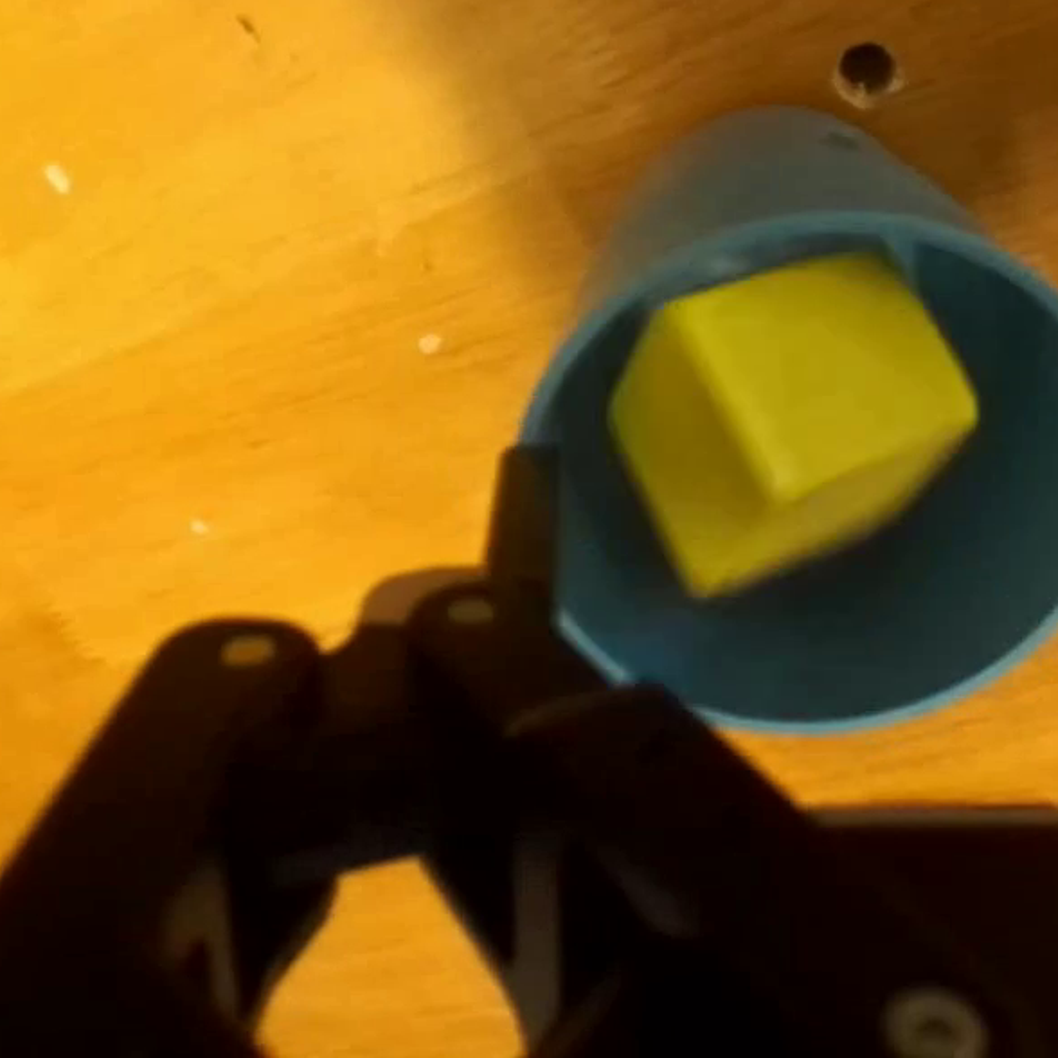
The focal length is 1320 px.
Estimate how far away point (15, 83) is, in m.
0.257
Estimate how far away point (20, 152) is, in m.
0.265
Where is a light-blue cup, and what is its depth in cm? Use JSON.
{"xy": [873, 632], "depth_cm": 18.8}
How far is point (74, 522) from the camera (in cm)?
31.8
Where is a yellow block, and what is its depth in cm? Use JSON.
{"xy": [794, 398], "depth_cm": 16.5}
